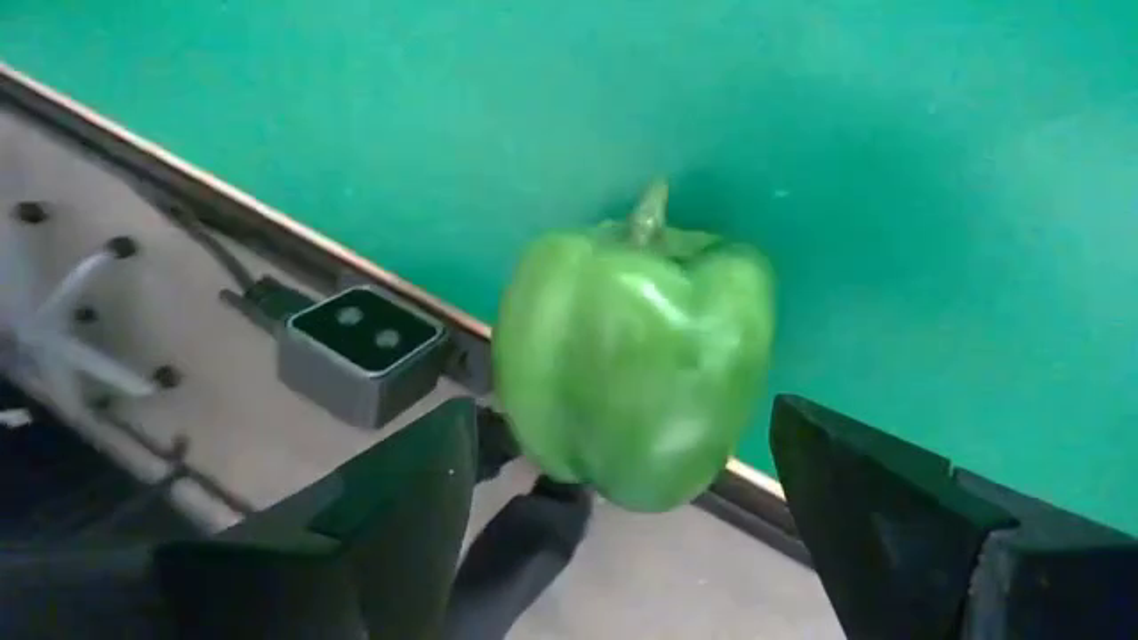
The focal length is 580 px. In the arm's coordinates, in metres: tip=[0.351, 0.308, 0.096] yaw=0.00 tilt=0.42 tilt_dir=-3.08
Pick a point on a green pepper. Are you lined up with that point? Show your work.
Green pepper: pixel (633, 370)
Where the gripper would land: (672, 356)
Error right in the picture ≈ -0.009 m
Error up in the picture ≈ -0.005 m
Picture right, in the arm's axes = (cos(yaw), sin(yaw)) = (cos(0.00), sin(0.00)) = (1.000, 0.000)
Picture up, in the arm's axes = (-sin(yaw), cos(yaw)) = (0.000, 1.000)
Move = error right × picture right + error up × picture up = -0.009 × (1.000, 0.000) + (-0.005) × (0.000, 1.000) = (-0.009, -0.005) m
New position = tip + move = (0.351, 0.308) + (-0.009, -0.005) = (0.342, 0.303) m
Length of the move = √((-0.009)² + (-0.005)²) = 0.010 m
Lined up (within 0.02 m)? 0.010 < 0.02, so yes
